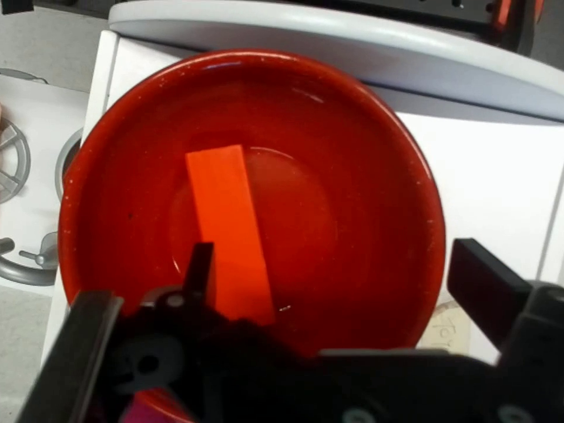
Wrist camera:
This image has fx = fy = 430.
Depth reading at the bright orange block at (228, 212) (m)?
0.210

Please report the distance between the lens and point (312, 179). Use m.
0.224

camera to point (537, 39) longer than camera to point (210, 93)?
yes

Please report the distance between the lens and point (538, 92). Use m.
0.198

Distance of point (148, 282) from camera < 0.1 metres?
no

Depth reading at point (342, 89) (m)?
0.176

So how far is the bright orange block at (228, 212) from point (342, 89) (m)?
0.079

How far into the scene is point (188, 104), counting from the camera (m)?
0.194

